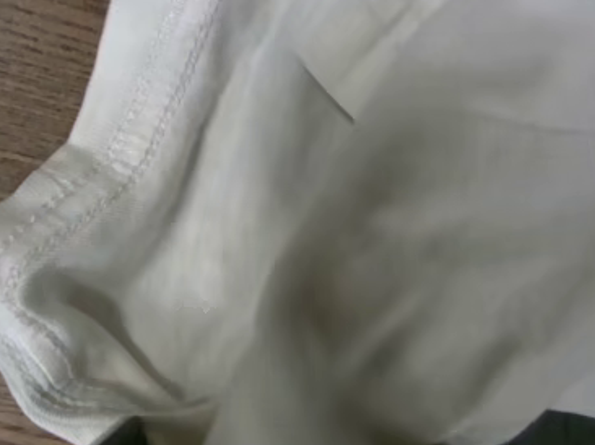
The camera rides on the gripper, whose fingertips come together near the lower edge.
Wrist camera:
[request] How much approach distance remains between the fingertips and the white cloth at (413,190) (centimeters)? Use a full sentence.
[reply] The forward distance from the fingertips along the tool axis to the white cloth at (413,190) is 4.8 centimeters.
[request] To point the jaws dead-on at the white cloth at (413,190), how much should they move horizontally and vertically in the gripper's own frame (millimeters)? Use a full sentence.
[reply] The alignment correction needed for the white cloth at (413,190) in the gripper's frame is 33 millimeters right and 31 millimeters up.
